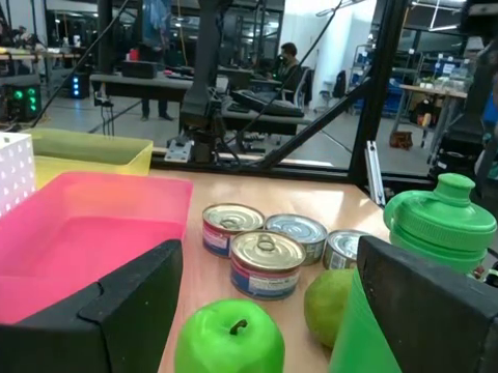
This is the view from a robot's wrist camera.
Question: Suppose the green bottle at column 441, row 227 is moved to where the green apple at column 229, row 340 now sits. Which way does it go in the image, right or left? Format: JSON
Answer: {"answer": "left"}

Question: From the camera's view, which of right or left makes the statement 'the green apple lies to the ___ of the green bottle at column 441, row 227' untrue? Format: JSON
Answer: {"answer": "right"}

